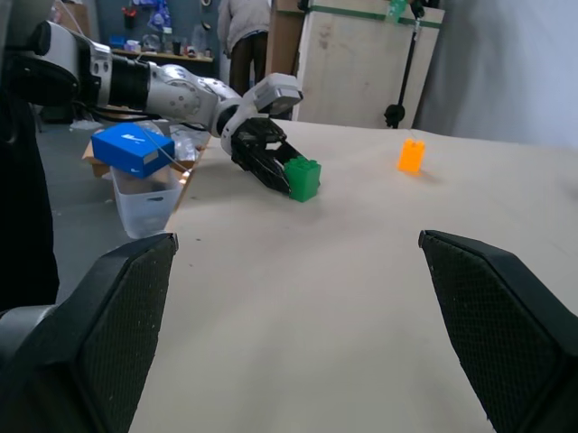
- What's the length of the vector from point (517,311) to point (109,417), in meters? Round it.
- Straight line: 0.07 meters.
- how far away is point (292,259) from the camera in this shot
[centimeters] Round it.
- It's about 30 centimeters away.
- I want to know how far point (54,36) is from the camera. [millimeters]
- 327 millimeters, roughly.
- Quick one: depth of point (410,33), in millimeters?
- I'd say 1214 millimeters.
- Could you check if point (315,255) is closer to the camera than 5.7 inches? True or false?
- False.
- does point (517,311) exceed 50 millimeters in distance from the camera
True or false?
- True.
